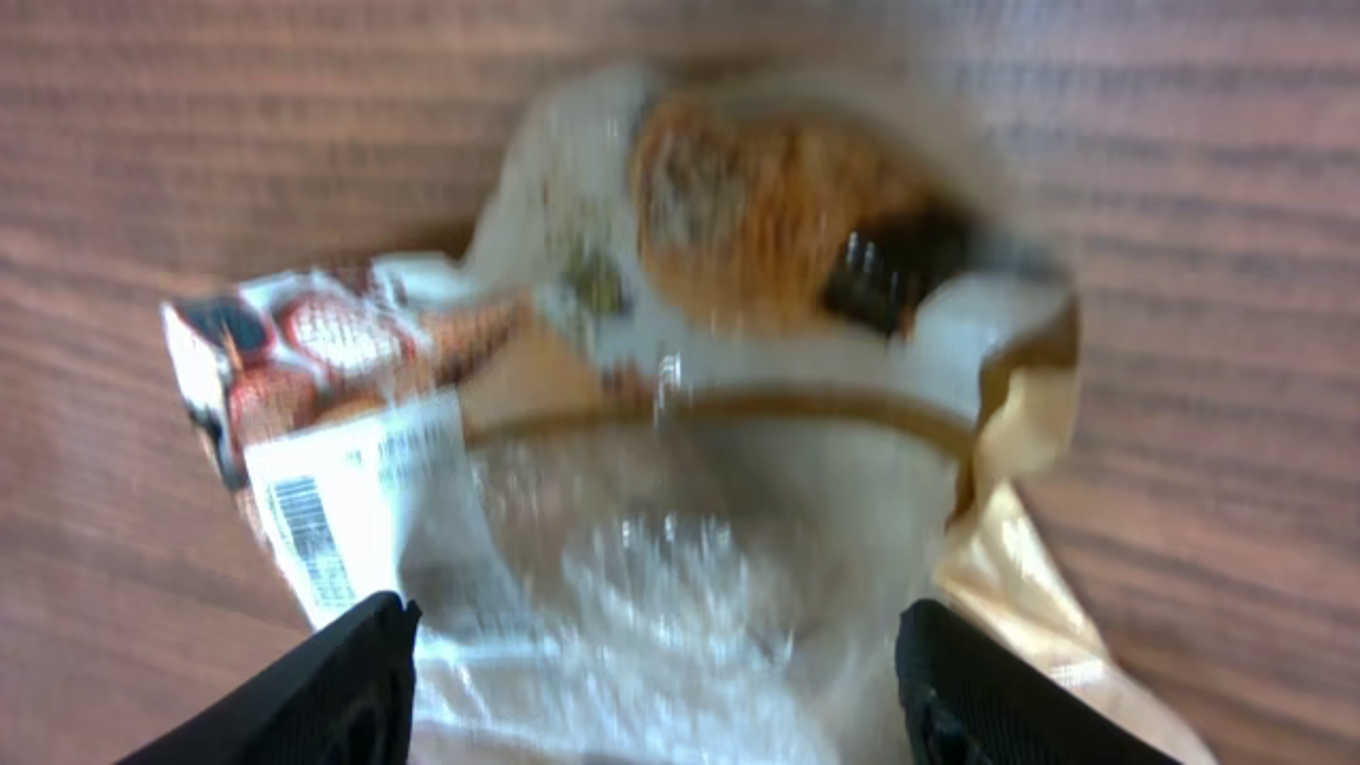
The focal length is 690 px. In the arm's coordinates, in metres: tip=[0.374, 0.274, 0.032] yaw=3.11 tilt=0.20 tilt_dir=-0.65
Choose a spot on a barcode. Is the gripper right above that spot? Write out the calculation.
Barcode: at (294, 498)
Spot straight below the gripper: (706, 506)
Error right in the image ≈ -0.066 m
Error up in the image ≈ 0.008 m
Image right, in the arm's axes = (cos(yaw), sin(yaw)) = (cos(3.11), sin(3.11)) = (-1.000, 0.032)
Image up, in the arm's axes = (-sin(yaw), cos(yaw)) = (-0.032, -1.000)
Move = error right * image right + error up * image up = -0.066 * (-1.000, 0.032) + 0.008 * (-0.032, -1.000) = (0.066, -0.010) m
New position = tip + move = (0.374, 0.274) + (0.066, -0.010) = (0.440, 0.264) m
Distance to move = sqrt(0.066^2 + (-0.010)^2) = 0.067 m
Lined up (within 0.02 m)? 0.067 >= 0.02, so no
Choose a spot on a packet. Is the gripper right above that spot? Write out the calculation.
Packet: at (659, 432)
Spot straight below the gripper: (706, 506)
Error right in the image ≈ -0.006 m
Error up in the image ≈ 0.021 m
Image right, in the arm's axes = (cos(yaw), sin(yaw)) = (cos(3.11), sin(3.11)) = (-1.000, 0.032)
Image up, in the arm's axes = (-sin(yaw), cos(yaw)) = (-0.032, -1.000)
Move = error right * image right + error up * image up = -0.006 * (-1.000, 0.032) + 0.021 * (-0.032, -1.000) = (0.005, -0.021) m
New position = tip + move = (0.374, 0.274) + (0.005, -0.021) = (0.379, 0.253) m
Distance to move = sqrt(0.005^2 + (-0.021)^2) = 0.022 m
Lined up (within 0.02 m)? 0.022 >= 0.02, so no
